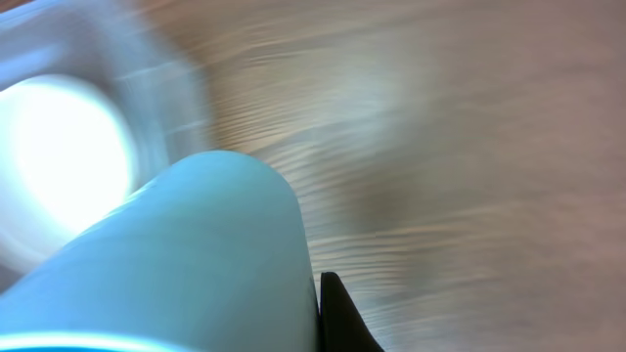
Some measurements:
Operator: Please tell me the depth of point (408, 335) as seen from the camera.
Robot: 34 cm
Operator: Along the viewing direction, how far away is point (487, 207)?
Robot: 32 cm
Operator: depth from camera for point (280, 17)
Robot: 34 cm
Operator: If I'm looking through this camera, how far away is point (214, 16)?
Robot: 35 cm
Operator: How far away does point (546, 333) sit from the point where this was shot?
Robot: 31 cm
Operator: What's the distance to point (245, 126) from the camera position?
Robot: 35 cm
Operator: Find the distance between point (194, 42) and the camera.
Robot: 35 cm
